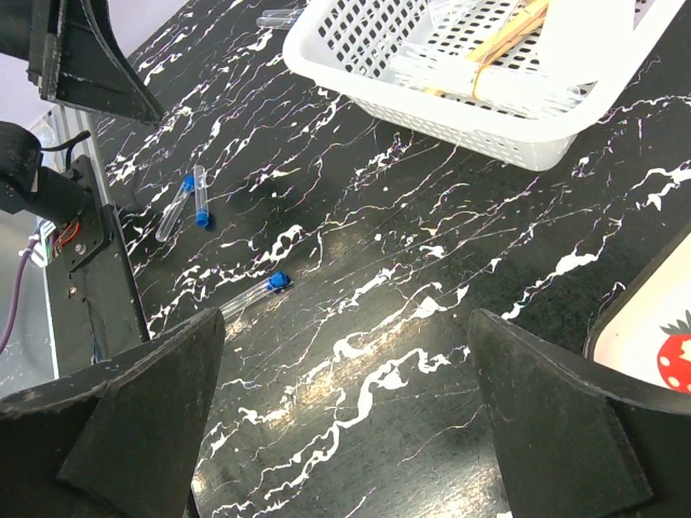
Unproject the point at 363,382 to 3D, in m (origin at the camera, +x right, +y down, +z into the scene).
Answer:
(0.011, 0.093, 0.332)

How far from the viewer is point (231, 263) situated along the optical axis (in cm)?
43.6

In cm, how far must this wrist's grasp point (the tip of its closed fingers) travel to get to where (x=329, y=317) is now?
21.9

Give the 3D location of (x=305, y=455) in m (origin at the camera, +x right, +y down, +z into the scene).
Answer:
(-0.035, 0.150, 0.329)

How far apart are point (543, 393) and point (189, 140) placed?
55.3 centimetres

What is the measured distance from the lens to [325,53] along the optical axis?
0.375m

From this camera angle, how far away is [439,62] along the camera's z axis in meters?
0.370

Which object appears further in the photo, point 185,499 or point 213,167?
point 213,167

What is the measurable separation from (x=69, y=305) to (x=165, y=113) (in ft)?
0.948

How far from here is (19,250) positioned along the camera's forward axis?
622 mm

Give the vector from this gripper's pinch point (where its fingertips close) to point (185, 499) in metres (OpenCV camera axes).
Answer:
(-0.043, 0.045, -0.035)

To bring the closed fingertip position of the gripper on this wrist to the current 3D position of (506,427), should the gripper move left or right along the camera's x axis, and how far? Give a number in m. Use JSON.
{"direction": "right", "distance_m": 0.044}

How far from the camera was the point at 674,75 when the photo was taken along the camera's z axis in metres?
0.320

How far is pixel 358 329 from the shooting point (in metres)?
0.350

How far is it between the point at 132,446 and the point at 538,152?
0.954ft

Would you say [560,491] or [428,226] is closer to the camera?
[560,491]

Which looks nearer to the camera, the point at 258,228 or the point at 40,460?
the point at 40,460

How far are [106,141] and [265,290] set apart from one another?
0.426m

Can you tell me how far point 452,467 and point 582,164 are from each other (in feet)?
0.802

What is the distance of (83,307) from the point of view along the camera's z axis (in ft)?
1.660

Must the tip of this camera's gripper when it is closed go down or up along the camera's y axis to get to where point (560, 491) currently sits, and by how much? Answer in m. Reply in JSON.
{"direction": "down", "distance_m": 0.027}

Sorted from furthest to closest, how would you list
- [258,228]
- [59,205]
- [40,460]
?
[59,205]
[258,228]
[40,460]

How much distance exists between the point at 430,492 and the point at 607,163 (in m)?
0.272

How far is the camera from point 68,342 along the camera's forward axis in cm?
49.3

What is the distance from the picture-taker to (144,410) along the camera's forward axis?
0.091 metres

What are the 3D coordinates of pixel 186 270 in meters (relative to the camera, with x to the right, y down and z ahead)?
(-0.179, 0.007, 0.461)

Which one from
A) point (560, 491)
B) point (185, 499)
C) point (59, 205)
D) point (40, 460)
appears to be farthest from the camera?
point (59, 205)
